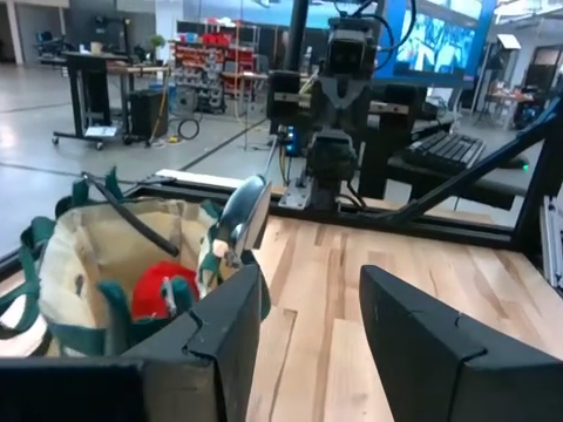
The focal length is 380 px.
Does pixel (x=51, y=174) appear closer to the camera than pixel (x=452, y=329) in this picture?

no

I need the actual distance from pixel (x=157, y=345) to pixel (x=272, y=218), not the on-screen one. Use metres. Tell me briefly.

About 0.64 m, straight-line.

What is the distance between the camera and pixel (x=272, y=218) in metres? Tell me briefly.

The depth is 0.70 m.

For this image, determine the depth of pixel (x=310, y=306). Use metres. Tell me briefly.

The camera is 0.47 m from pixel (x=310, y=306).

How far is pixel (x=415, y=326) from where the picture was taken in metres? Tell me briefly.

It's about 0.07 m away.

